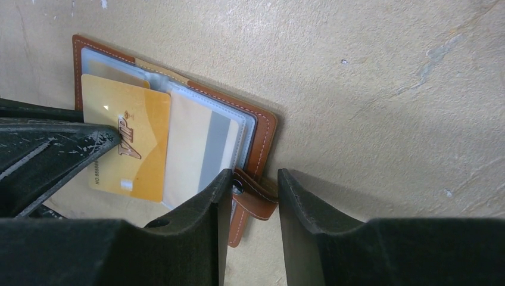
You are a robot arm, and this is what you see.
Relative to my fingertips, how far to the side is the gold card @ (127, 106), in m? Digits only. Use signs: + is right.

-0.079

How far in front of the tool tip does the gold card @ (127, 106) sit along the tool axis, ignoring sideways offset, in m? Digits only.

0.037

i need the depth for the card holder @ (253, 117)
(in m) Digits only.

0.141

